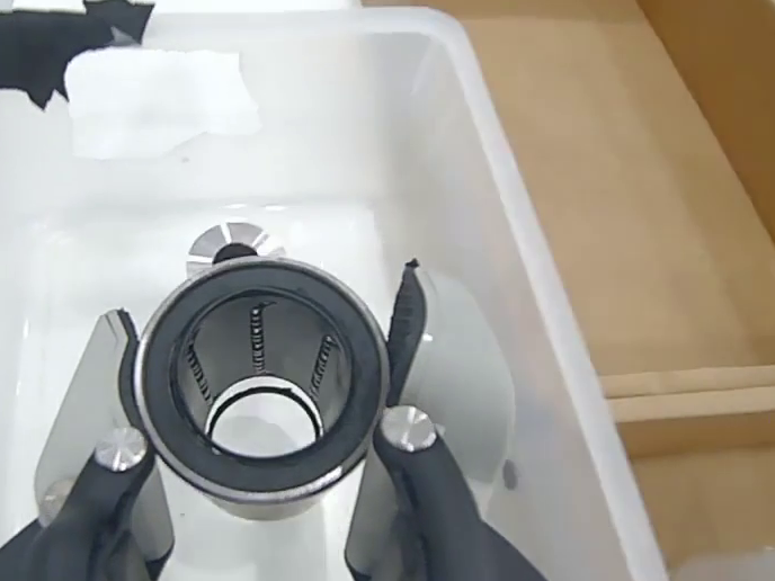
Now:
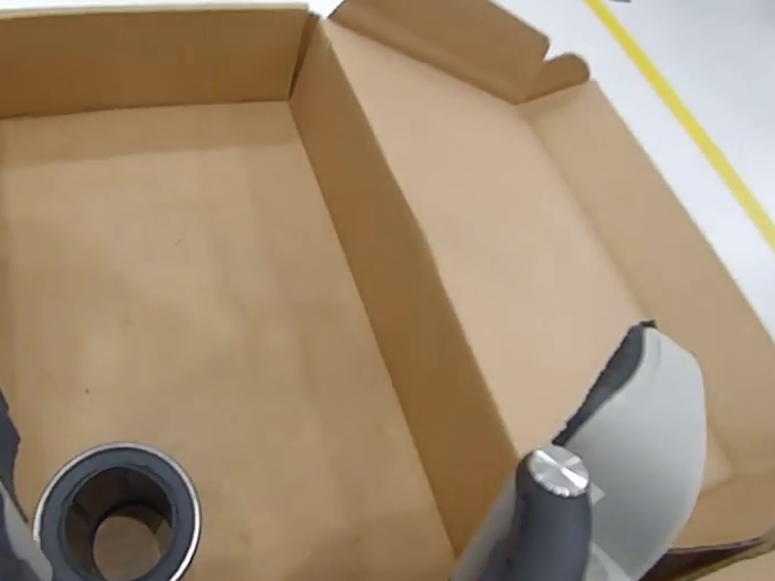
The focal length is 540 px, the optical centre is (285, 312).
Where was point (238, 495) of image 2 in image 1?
[646, 295]
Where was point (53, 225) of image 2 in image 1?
hidden
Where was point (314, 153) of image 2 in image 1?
[669, 32]
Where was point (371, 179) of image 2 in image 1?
[761, 41]
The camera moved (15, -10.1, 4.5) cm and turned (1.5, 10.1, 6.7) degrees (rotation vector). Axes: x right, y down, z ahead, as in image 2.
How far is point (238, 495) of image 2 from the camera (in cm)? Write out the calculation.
Match in image 1: (646, 295)
Lens distortion: too large to triangulate
Depth by eye: about 24.0 cm
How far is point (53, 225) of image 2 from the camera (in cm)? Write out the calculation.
Match in image 1: hidden, so can't triangulate
Depth by eye: about 28.9 cm
